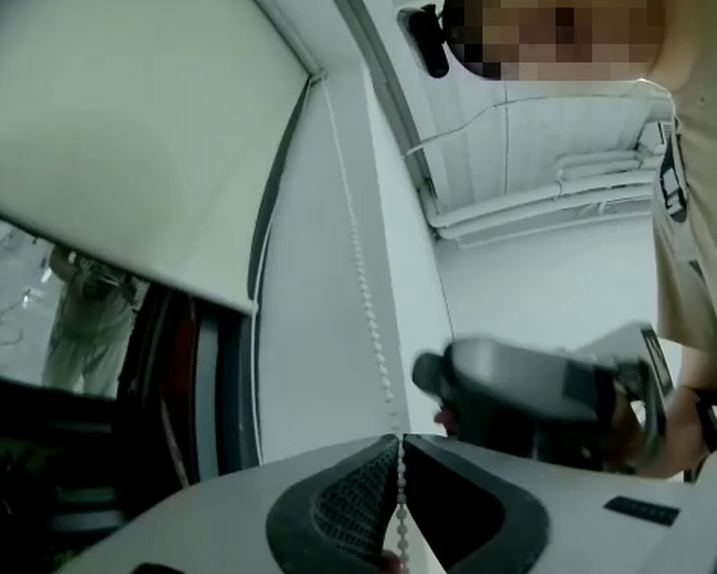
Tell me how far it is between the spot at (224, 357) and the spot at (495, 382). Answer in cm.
About 37.4 cm.
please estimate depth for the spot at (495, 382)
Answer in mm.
Looks like 73 mm.
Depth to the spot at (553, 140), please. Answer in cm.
Roughly 124.1 cm.
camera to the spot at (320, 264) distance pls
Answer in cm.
It's roughly 35.5 cm from the lens.
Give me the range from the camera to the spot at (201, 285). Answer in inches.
The depth is 12.5 in.
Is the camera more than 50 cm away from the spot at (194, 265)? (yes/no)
no
